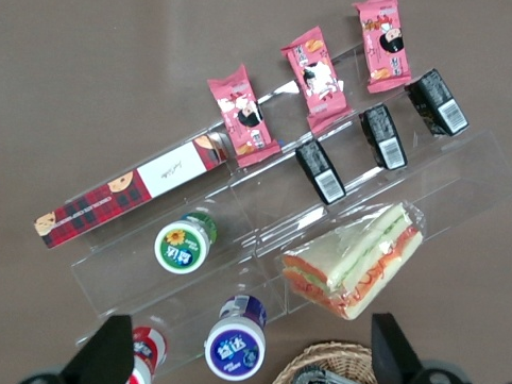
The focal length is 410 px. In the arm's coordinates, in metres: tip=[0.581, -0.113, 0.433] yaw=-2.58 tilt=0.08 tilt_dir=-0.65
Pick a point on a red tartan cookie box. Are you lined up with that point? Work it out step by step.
Red tartan cookie box: pixel (203, 154)
Going straight down, the gripper lands at: (285, 197)
Error right in the image: about -0.092 m
Error up in the image: about 0.064 m
Image right, in the arm's axes = (cos(yaw), sin(yaw)) = (cos(-2.58), sin(-2.58)) = (-0.846, -0.533)
Image up, in the arm's axes = (-sin(yaw), cos(yaw)) = (0.533, -0.846)
Move = error right * image right + error up * image up = -0.092 * (-0.846, -0.533) + 0.064 * (0.533, -0.846) = (0.112, -0.005) m
Target = tip + move = (0.581, -0.113) + (0.112, -0.005) = (0.693, -0.118) m
Distance to move = sqrt(0.112^2 + (-0.005)^2) = 0.112 m
Lined up (within 0.02 m)? 0.112 >= 0.02, so no
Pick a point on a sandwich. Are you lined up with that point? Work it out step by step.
Sandwich: pixel (342, 269)
Going straight down, the gripper lands at: (285, 197)
Error right in the image: about 0.054 m
Error up in the image: about -0.038 m
Image right, in the arm's axes = (cos(yaw), sin(yaw)) = (cos(-2.58), sin(-2.58)) = (-0.846, -0.533)
Image up, in the arm's axes = (-sin(yaw), cos(yaw)) = (0.533, -0.846)
Move = error right * image right + error up * image up = 0.054 * (-0.846, -0.533) + (-0.038) * (0.533, -0.846) = (-0.066, 0.003) m
Target = tip + move = (0.581, -0.113) + (-0.066, 0.003) = (0.515, -0.110) m
Distance to move = sqrt((-0.066)^2 + 0.003^2) = 0.066 m
Lined up (within 0.02 m)? 0.066 >= 0.02, so no
